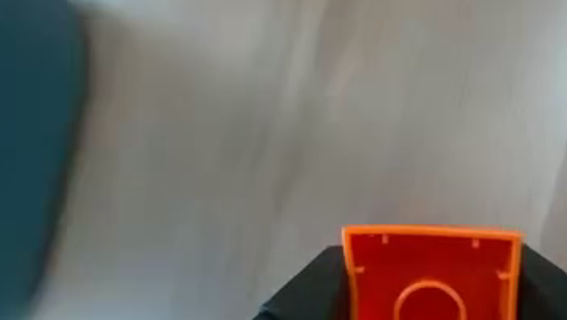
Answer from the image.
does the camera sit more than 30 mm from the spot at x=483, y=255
yes
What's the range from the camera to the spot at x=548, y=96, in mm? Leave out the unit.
121
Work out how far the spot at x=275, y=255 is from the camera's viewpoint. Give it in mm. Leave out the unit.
139
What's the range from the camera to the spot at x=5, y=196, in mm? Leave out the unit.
142
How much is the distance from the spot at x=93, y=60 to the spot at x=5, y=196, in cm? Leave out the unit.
5.0
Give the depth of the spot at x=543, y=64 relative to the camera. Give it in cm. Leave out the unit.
12.3
